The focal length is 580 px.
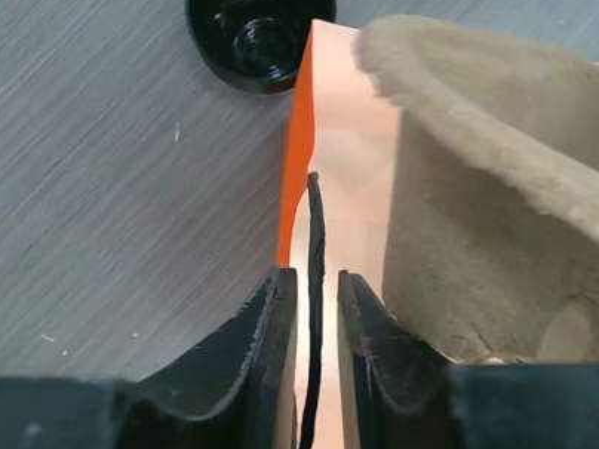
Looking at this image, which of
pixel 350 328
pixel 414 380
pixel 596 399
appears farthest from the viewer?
pixel 350 328

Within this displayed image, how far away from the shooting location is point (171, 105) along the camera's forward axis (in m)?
0.464

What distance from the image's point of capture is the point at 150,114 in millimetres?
464

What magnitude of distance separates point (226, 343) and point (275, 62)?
0.368 metres

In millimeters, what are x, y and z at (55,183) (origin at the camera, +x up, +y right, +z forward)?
(33, -190, 463)

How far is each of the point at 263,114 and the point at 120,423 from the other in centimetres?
44.6

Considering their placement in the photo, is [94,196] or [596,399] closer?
[596,399]

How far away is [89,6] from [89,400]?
0.486 meters

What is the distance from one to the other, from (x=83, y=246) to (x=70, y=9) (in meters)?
0.187

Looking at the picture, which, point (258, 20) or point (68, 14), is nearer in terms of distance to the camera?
point (258, 20)

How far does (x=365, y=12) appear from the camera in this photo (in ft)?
1.534

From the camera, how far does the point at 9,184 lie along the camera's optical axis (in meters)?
0.461

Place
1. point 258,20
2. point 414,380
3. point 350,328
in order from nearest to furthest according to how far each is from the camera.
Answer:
point 414,380
point 350,328
point 258,20

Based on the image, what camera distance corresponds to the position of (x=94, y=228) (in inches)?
18.32

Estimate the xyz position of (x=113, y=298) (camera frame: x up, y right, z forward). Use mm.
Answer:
(-58, -146, 468)

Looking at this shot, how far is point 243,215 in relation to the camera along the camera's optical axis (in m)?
0.470

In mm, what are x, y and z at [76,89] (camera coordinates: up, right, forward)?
(106, -175, 461)

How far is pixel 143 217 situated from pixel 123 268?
0.143 feet

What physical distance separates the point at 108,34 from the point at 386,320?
0.427 m

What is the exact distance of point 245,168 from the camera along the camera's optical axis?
46.8cm

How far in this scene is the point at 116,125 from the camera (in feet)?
1.519

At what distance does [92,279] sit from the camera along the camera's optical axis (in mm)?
467

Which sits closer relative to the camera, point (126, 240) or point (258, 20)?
point (258, 20)
